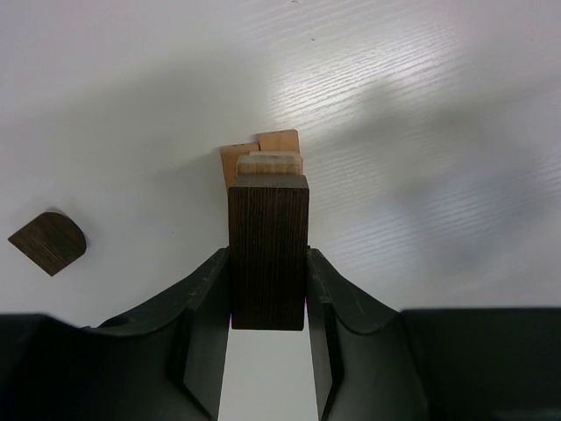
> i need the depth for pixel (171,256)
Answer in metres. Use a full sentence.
Measured from the camera, pixel (171,256) is 0.244 metres away.
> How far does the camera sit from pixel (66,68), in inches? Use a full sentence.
The estimated depth of pixel (66,68) from the camera is 8.0 inches.
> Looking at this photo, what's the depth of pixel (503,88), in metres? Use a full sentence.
The distance between the lens and pixel (503,88) is 0.228 metres.
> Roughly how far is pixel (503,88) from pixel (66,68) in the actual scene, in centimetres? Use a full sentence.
The vector from pixel (503,88) to pixel (66,68) has a length of 27.9 centimetres.
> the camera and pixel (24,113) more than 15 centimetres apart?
Yes
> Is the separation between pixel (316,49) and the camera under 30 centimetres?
Yes
